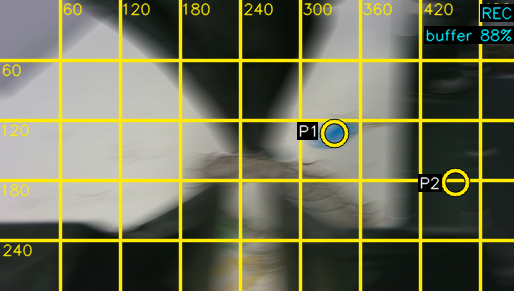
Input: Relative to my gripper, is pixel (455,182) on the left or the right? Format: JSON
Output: {"estimate": "right"}
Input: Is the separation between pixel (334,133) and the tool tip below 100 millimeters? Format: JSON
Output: {"estimate": false}
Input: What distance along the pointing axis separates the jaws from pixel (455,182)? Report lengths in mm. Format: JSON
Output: {"estimate_mm": 65}
